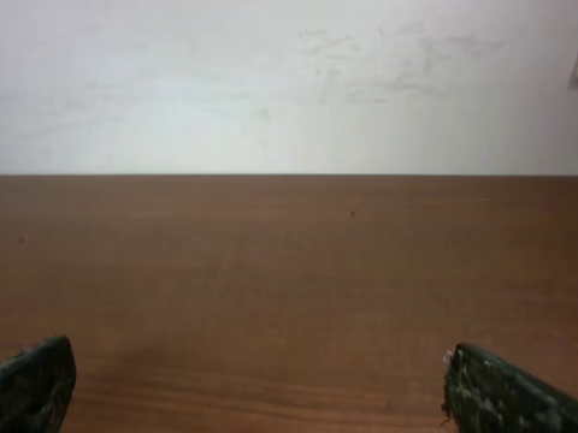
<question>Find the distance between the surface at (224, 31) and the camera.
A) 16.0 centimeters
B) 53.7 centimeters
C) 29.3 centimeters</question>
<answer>B</answer>
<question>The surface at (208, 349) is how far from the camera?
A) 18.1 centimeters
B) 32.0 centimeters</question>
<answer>B</answer>
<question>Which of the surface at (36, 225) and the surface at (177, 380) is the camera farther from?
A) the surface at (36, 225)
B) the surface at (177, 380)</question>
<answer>A</answer>
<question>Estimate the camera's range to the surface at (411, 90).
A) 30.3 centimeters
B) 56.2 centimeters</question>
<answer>B</answer>
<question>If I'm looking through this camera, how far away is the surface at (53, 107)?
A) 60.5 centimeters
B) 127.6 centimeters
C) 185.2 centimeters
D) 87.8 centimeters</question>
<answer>A</answer>
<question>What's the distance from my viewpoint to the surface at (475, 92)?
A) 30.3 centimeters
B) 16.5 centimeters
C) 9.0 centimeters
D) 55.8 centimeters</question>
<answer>D</answer>
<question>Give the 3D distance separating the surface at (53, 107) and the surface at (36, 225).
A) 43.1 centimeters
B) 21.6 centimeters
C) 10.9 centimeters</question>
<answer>B</answer>
